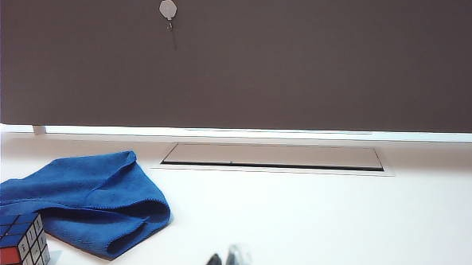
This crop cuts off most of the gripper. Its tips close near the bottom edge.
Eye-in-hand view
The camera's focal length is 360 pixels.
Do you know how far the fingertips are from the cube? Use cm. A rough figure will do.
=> 33 cm
